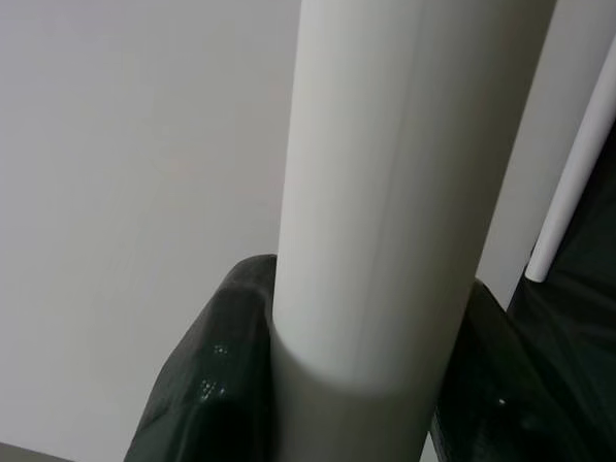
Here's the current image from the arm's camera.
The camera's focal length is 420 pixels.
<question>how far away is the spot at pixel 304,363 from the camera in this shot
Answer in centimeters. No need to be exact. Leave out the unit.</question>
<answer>6</answer>
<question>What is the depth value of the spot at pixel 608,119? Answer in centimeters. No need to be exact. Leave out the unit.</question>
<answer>44</answer>
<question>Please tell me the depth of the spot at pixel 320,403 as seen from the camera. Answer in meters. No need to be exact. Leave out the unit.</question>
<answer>0.06</answer>
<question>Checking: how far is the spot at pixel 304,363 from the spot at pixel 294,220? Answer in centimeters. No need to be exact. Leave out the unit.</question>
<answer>2</answer>
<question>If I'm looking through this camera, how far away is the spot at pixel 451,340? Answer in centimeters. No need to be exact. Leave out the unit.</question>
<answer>6</answer>
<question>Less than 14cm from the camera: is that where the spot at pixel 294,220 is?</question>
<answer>yep</answer>
